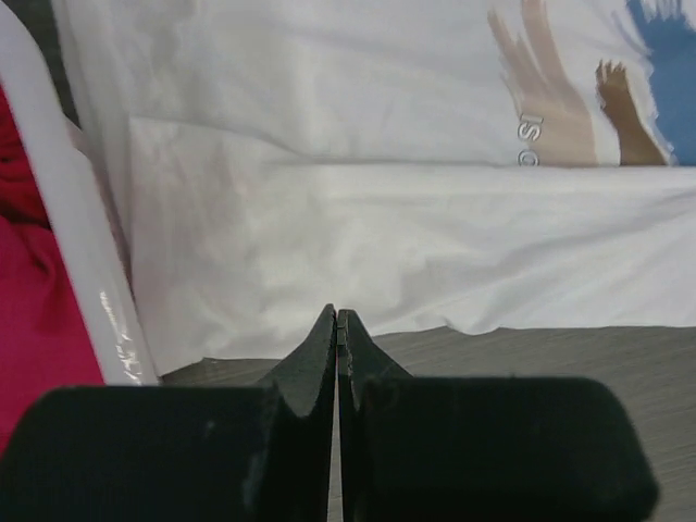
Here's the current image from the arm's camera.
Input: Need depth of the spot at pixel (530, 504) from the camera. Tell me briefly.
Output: About 3 cm.
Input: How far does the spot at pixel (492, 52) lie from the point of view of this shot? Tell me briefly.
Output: Roughly 24 cm from the viewpoint.
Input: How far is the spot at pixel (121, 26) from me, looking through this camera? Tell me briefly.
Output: Roughly 22 cm from the viewpoint.
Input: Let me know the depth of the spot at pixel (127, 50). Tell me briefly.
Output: Looks like 22 cm.
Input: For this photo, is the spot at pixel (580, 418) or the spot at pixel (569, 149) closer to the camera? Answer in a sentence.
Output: The spot at pixel (580, 418) sits closer.
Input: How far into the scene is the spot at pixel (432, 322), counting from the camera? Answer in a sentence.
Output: The camera is 27 cm from the spot at pixel (432, 322).
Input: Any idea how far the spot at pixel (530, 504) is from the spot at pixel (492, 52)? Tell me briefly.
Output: Close to 26 cm.
